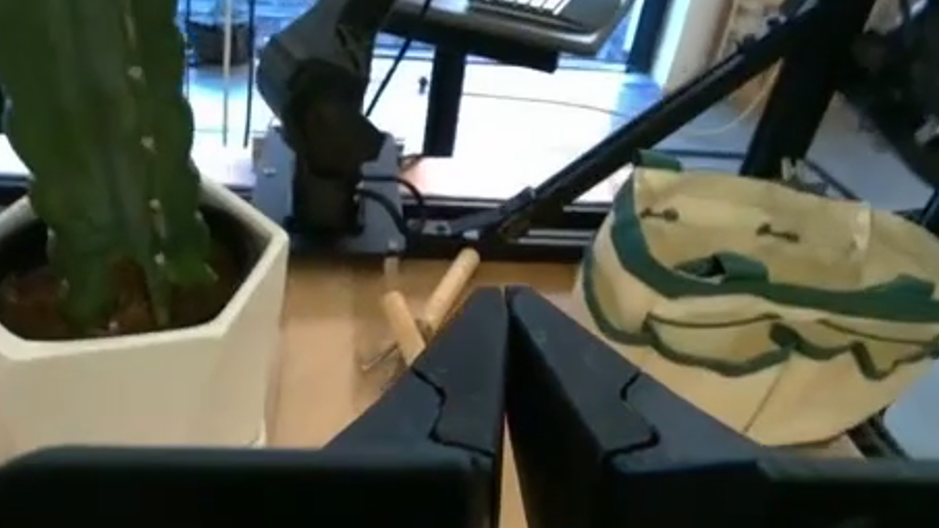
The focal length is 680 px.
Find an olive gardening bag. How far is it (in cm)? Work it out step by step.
Location: (763, 306)
Edges: (611, 212), (917, 376)
Apparent size = √((917 - 611)² + (376 - 212)²) = 347 px
Real size ≈ 18.9 cm
Distance = focal length · real size / apparent size = 680 · 18.9 / 347 = 37.0 cm
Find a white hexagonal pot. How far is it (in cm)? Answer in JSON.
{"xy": [106, 306], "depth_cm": 29.0}
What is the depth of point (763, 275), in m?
0.332
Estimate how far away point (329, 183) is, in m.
0.514
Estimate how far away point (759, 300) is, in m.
0.340
